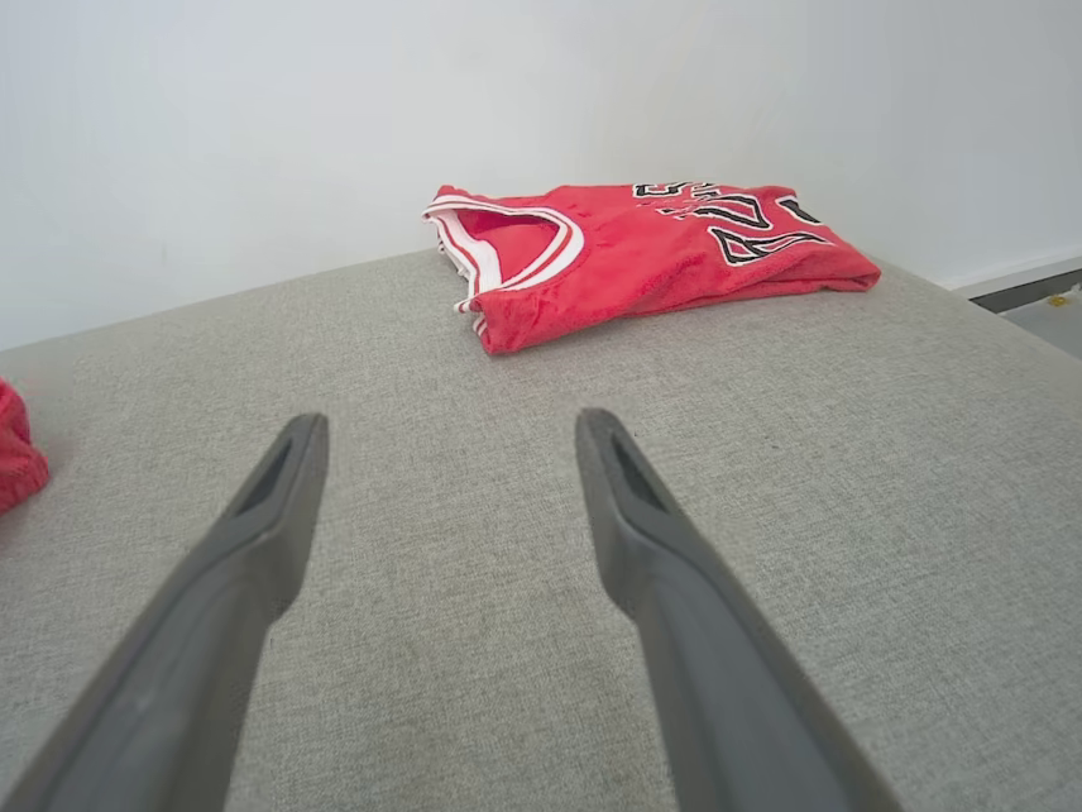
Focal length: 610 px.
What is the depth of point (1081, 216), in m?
0.771
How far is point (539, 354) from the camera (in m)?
0.303
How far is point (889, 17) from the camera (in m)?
0.596
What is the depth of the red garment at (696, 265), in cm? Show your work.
True size ~ 22.5 cm
Endpoints: (459, 270), (871, 263)
Apparent size = sqrt((871 - 459)**2 + (270 - 263)**2) = 412 px
Distance = focal length * true size / apparent size = 610 * 22.5 / 412 = 33.3 cm
